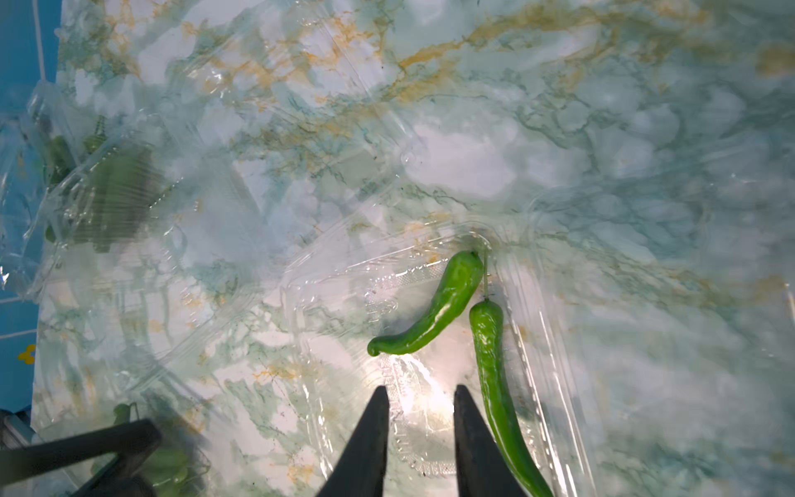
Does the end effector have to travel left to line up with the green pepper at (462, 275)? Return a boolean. false
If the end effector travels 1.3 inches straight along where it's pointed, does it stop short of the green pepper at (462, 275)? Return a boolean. true
